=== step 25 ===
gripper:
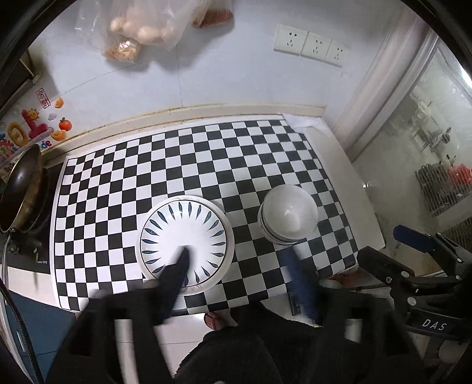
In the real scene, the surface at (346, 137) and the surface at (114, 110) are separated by 86.9 cm, point to point.
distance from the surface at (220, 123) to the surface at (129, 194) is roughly 36.7 cm
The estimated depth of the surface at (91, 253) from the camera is 35.3 cm.
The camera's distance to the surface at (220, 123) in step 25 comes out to 56.8 cm.
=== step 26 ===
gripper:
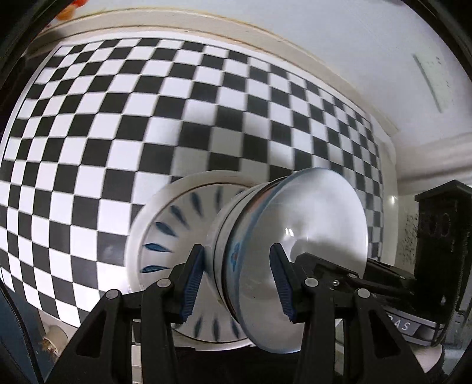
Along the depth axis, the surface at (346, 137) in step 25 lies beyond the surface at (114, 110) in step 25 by 16.7 cm.
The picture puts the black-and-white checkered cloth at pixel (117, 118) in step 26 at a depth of 20.5 cm.
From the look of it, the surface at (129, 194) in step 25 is 43.4 cm from the camera.
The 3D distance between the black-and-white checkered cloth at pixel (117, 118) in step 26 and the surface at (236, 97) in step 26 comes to 19.4 cm.
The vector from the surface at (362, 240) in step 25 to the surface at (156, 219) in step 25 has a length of 58.0 cm.
